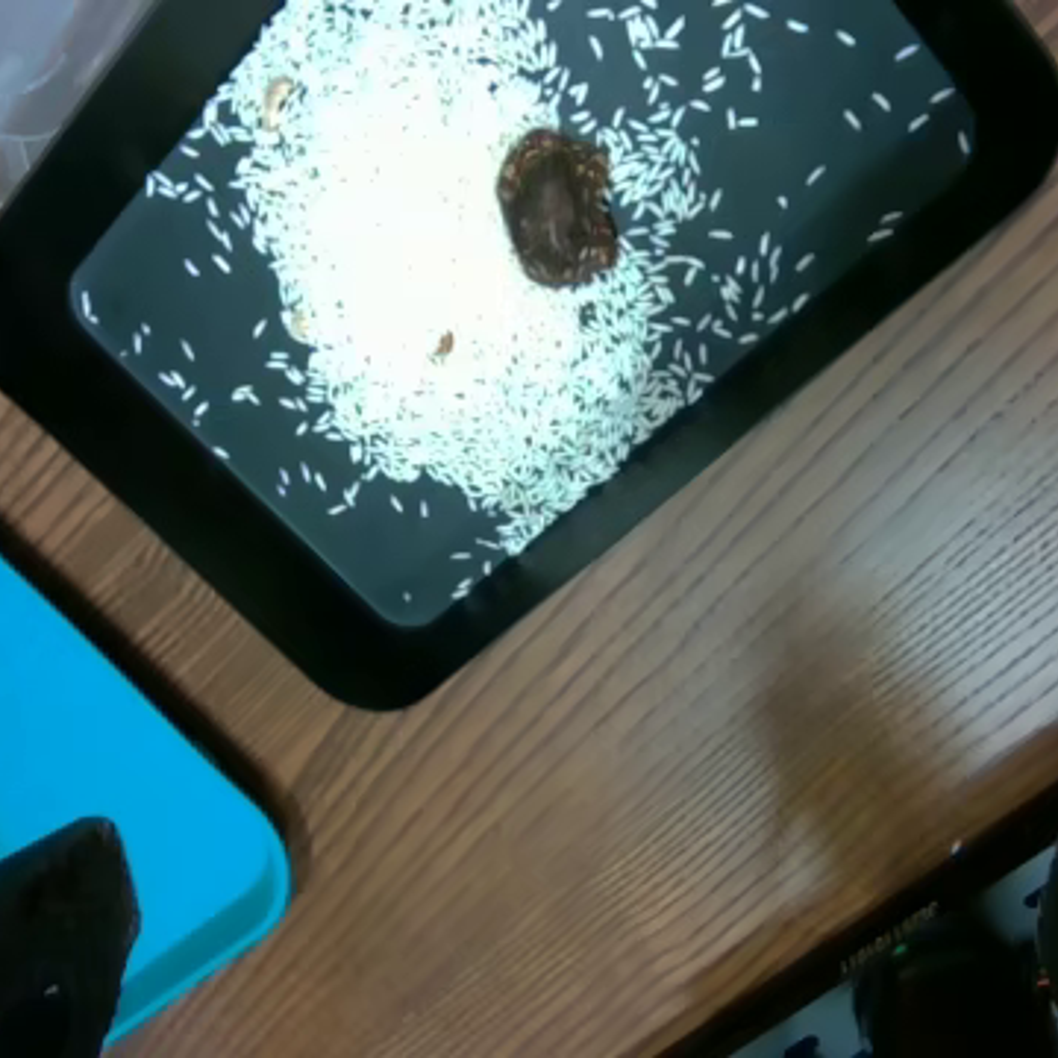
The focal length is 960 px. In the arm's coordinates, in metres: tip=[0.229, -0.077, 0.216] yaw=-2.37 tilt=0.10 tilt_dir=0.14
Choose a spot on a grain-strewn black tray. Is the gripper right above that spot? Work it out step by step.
Grain-strewn black tray: pixel (339, 577)
Going straight down, the gripper lands at: (643, 380)
Gap right in the picture ≈ -0.106 m
Gap up in the picture ≈ -0.074 m
Picture right, in the arm's axes = (cos(yaw), sin(yaw)) = (cos(-2.37), sin(-2.37)) = (-0.717, -0.697)
Picture up, in the arm's axes = (-sin(yaw), cos(yaw)) = (0.697, -0.717)
Move = gap right × picture right + gap up × picture up = -0.106 × (-0.717, -0.697) + (-0.074) × (0.697, -0.717) = (0.024, 0.127) m
Goal = tip + move = (0.229, -0.077) + (0.024, 0.127) = (0.253, 0.050) m
Distance to move = √(0.024² + 0.127²) = 0.129 m
Lined up (within 0.02 m)? 0.129 ≥ 0.02, so no
